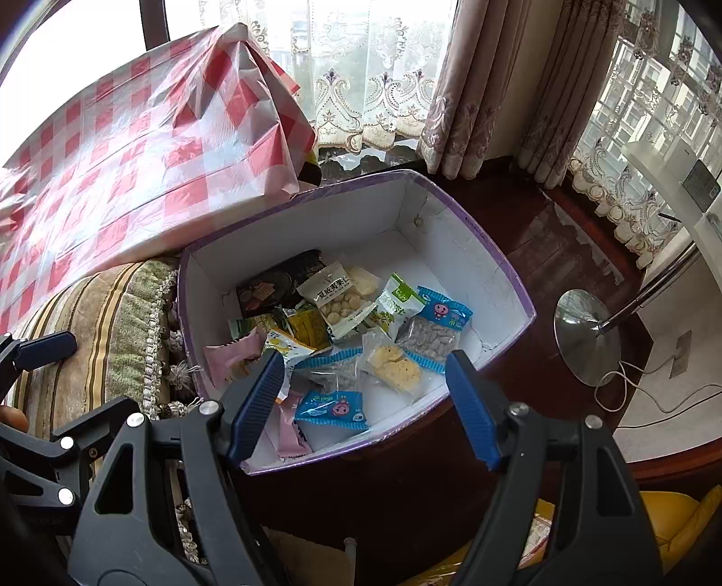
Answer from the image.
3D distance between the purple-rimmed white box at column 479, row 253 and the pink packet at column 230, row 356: 28.8 centimeters
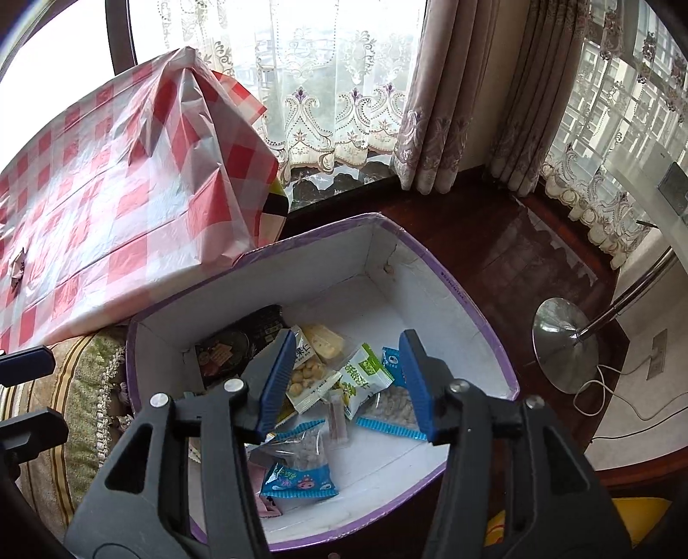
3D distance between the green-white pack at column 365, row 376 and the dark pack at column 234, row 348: 15.3 centimeters
